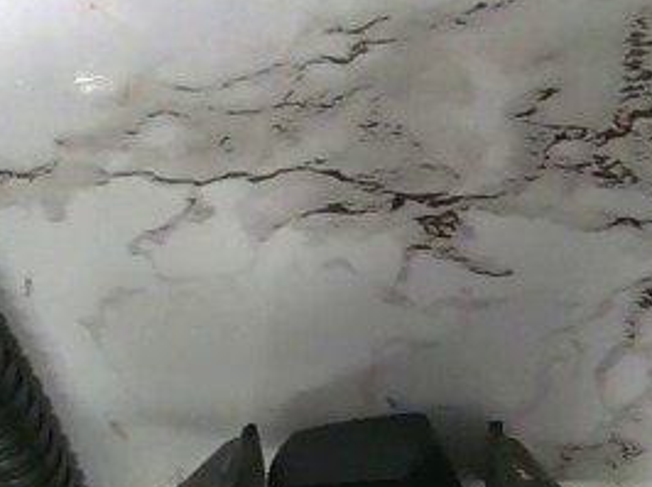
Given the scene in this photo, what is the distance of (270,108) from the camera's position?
0.126 m

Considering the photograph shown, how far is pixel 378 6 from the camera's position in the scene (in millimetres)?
116

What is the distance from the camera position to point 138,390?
0.519 feet

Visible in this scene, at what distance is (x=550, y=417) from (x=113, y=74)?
0.078m

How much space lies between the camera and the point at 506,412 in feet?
0.465

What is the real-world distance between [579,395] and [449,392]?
0.019 m

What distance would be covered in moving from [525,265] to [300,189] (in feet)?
0.105

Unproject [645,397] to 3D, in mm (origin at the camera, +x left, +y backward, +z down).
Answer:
(-46, -134, 22)

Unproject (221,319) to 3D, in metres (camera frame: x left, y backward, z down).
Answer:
(0.015, -0.146, 0.012)

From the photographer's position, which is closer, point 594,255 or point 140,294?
point 594,255

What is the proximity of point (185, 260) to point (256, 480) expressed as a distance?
0.110ft

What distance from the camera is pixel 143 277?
0.146 meters

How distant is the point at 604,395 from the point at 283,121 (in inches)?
2.35

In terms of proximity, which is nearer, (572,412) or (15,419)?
(572,412)

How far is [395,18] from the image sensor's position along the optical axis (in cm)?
11.6

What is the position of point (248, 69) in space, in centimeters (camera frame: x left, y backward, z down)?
(0.9, -12.4, -2.2)

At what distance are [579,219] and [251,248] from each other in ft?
0.151

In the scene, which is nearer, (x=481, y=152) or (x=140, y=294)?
(x=481, y=152)

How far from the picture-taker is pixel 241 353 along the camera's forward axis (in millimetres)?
149

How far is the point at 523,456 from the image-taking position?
0.128 metres

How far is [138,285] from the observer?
147mm
